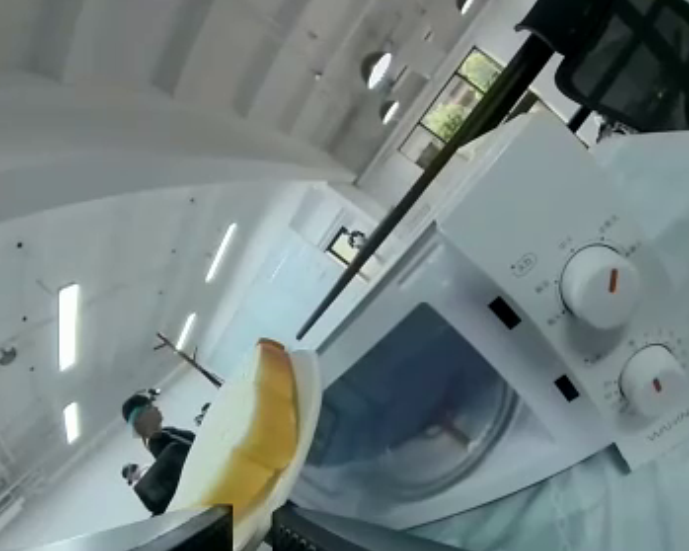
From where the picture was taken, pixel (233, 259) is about 18 ft away.
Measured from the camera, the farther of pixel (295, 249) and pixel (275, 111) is pixel (295, 249).
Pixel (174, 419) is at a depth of 14 ft.
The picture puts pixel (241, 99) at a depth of 12 ft.
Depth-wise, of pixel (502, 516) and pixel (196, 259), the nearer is pixel (502, 516).
